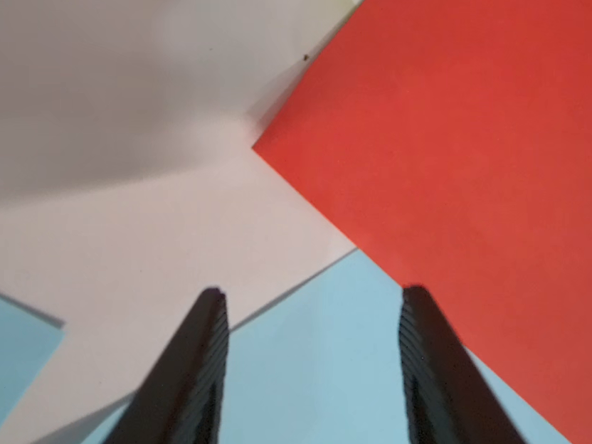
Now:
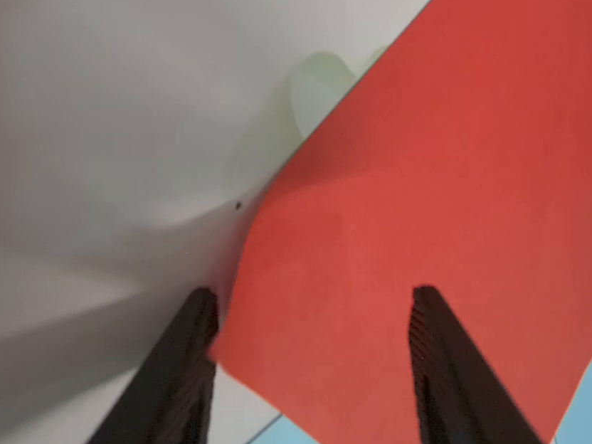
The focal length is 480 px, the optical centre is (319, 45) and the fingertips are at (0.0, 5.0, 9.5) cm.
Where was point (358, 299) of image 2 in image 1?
[421, 161]
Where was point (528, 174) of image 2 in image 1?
out of view
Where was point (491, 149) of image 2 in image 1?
[549, 27]
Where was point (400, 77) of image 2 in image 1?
out of view
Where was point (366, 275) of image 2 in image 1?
[426, 141]
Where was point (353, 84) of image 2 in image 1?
out of view
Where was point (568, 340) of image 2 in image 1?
out of view
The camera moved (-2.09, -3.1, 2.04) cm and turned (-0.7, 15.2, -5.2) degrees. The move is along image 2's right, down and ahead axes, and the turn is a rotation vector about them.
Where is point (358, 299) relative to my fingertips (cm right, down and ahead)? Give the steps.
Same point in image 1: (421, 161)
Lens distortion: small
With the camera's turn undone = (421, 161) rotated by (0.7, -15.2, 5.2) degrees = (282, 156)
Parallax in y = 156 - 299 = -143 px
Pixels from centre = 156 - 45 = 111 px
Depth = (focal length × move down - pixels from centre × move ahead) / parallax = (480 × (-3.1) - 111 × 2.04) / (-143) = (-1488 - 226.44) / (-143) = -1714.44 / (-143) = 12.0 cm
Right of the camera ≈ 1.0 cm
Down from the camera ≈ 6.0 cm
Offset = (right, down, depth) - fingertips = (1.0, 6.0, 12.0) - (0.0, 5.0, 9.5) = (1.0, 1.0, 2.5) cm
Between the fingers? no
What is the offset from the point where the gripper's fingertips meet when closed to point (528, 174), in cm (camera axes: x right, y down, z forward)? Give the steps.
Same point in image 1: out of view, so can't triangulate
Depth ≈ 15.9 cm
Right of the camera ≈ 6.9 cm
Down from the camera ≈ 4.0 cm
Offset = (right, down, depth) - fingertips = (6.9, 4.0, 15.9) - (0.0, 5.0, 9.5) = (6.9, -1.0, 6.4) cm
Between the fingers? no
